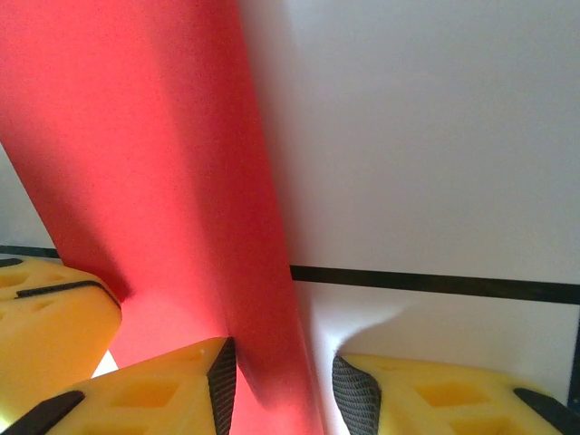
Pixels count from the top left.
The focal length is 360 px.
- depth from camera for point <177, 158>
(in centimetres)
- 6.5 cm
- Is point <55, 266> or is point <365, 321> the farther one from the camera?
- point <55, 266>
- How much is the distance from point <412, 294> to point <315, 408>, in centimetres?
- 4.4 cm
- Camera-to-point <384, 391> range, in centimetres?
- 6.6 cm
